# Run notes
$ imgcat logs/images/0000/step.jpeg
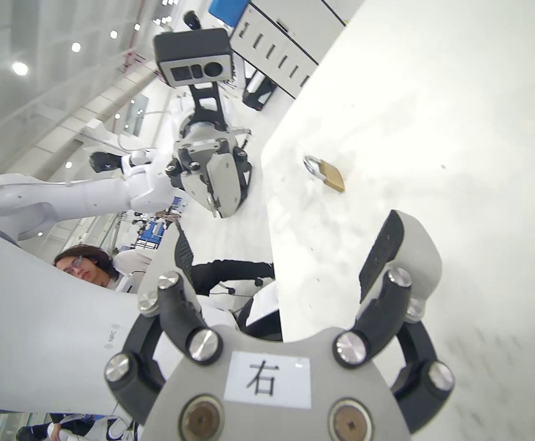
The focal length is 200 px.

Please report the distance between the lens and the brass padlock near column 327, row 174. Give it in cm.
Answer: 25.8 centimeters
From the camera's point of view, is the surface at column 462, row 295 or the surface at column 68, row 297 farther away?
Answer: the surface at column 68, row 297
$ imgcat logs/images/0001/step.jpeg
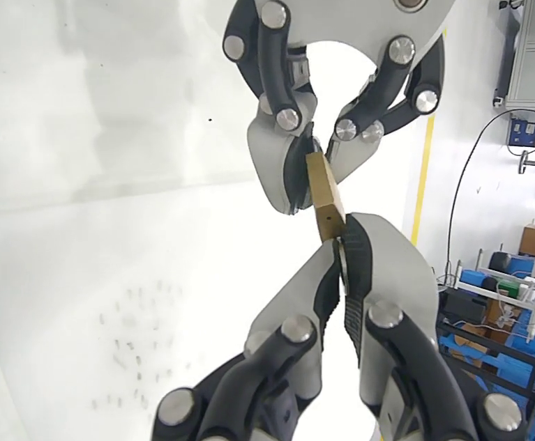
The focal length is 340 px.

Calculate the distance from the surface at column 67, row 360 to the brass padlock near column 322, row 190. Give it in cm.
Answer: 21.5 centimeters
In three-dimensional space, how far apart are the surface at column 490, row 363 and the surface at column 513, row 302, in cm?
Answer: 57.7 centimeters
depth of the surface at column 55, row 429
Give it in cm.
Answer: 23.7 centimeters
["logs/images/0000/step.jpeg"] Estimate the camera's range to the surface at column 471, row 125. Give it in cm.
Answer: 15.9 centimeters
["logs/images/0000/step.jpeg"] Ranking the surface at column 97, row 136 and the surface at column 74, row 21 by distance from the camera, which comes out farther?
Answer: the surface at column 97, row 136
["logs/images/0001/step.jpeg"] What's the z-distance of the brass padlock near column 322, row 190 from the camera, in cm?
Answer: 12.8 centimeters
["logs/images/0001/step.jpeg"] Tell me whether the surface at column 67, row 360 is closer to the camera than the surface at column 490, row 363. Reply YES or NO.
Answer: YES
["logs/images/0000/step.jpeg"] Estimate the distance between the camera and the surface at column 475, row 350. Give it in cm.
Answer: 11.3 centimeters
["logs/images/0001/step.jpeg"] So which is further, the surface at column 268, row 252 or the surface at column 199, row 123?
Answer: the surface at column 268, row 252
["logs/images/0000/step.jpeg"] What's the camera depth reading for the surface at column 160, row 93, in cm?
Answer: 520.2 centimeters
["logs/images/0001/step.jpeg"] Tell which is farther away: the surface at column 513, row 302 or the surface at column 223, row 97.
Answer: the surface at column 513, row 302
